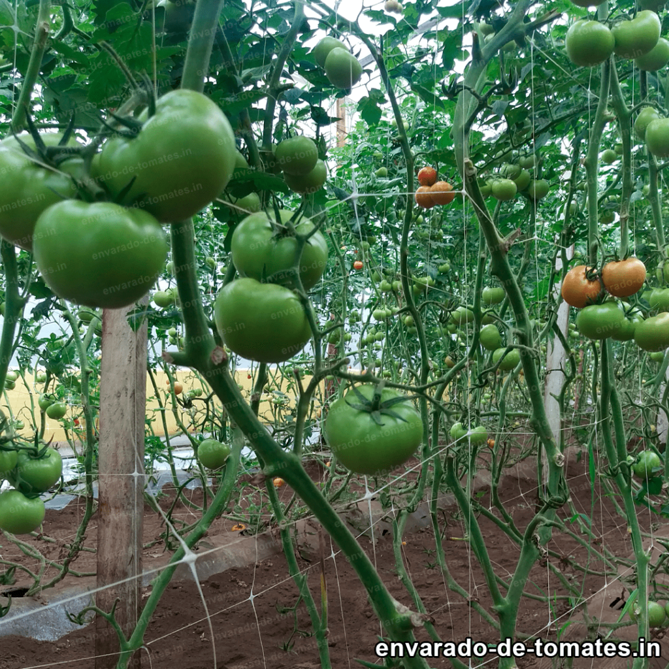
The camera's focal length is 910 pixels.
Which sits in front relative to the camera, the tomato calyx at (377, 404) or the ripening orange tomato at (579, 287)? The tomato calyx.
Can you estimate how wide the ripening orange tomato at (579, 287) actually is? Approximately 2.3 in.
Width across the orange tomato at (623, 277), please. Approximately 2.2 in.
